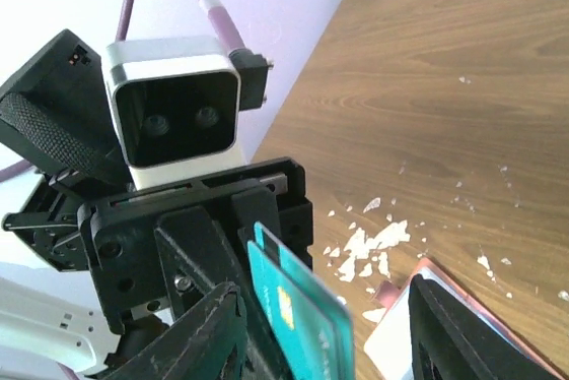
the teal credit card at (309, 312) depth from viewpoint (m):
0.097
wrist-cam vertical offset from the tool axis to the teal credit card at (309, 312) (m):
0.004 down
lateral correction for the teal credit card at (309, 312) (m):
0.004 to the left
